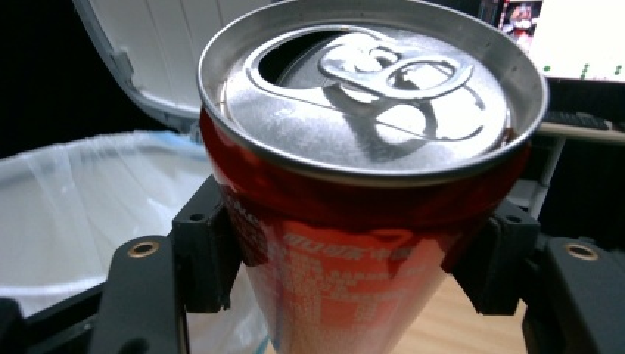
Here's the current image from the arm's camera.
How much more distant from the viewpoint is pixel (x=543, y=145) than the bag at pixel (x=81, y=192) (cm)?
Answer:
Around 122.7 centimeters
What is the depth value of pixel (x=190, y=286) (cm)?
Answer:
Around 7.6 centimeters
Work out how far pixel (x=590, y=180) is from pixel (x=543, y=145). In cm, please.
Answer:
Around 40.0 centimeters
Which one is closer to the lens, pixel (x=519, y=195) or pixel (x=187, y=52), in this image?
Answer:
Pixel (x=187, y=52)
